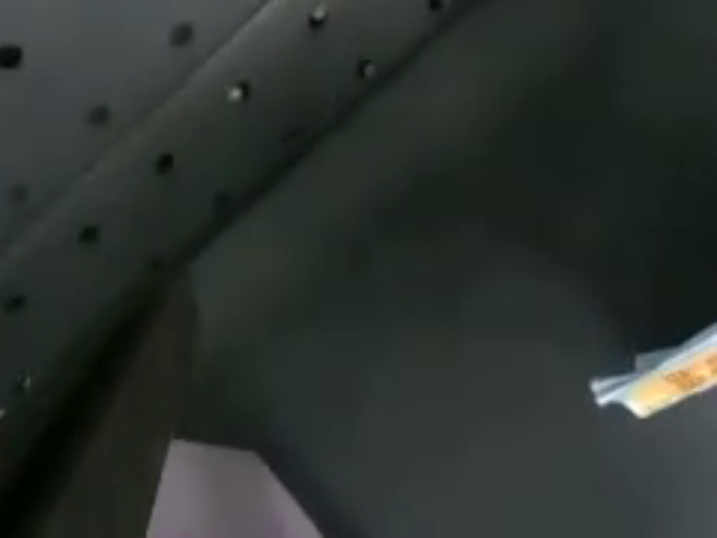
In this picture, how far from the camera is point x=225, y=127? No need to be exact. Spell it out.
two hundred forty-four millimetres
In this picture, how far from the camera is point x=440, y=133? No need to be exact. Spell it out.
two hundred fifty millimetres
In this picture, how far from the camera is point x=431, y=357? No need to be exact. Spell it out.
two hundred thirty-four millimetres
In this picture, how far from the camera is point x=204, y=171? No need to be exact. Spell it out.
two hundred fifty-one millimetres
